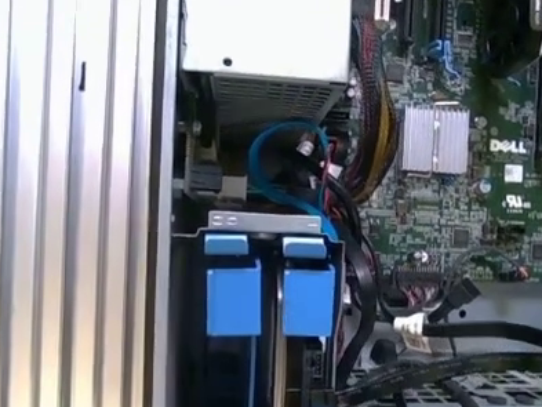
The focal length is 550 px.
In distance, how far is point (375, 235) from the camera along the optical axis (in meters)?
0.353

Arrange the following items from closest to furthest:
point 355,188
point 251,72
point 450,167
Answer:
point 251,72, point 355,188, point 450,167

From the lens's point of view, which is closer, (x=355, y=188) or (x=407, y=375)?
(x=407, y=375)

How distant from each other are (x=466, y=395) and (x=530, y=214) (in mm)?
145

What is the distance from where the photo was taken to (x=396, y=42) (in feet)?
1.180

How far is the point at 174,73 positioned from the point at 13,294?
22.7cm

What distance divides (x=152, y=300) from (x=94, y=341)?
186 millimetres

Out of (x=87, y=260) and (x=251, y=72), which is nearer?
(x=251, y=72)

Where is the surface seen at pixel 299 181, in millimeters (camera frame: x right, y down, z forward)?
(15, -11, 285)

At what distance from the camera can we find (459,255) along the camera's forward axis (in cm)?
35.6

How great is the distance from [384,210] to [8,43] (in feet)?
0.858

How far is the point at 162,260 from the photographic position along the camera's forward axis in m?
0.198

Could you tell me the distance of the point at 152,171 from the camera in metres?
0.200

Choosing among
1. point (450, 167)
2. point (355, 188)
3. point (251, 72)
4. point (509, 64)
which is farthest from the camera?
point (450, 167)

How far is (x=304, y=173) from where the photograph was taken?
0.928 ft

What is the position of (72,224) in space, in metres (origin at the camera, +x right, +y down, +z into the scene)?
(-0.128, 0.014, 0.362)

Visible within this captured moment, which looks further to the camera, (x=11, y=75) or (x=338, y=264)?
(x=11, y=75)

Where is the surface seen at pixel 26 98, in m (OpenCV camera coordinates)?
(-0.155, -0.066, 0.365)

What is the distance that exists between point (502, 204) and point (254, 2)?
0.234 metres

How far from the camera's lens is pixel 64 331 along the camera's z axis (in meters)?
0.357

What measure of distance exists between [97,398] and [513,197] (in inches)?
12.17

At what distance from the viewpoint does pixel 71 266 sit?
360 millimetres

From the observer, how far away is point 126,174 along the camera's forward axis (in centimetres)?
36.8
